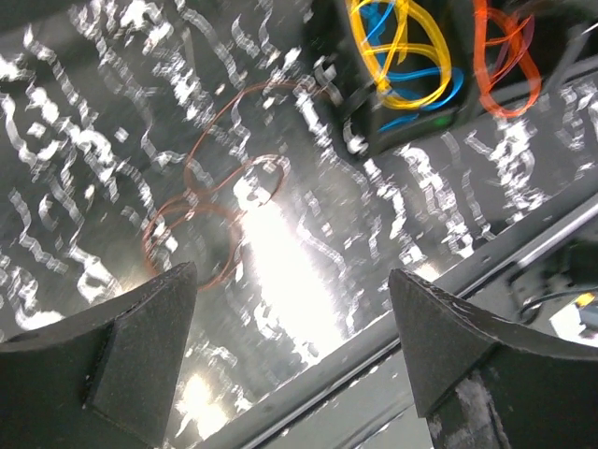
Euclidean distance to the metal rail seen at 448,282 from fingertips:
0.33 meters
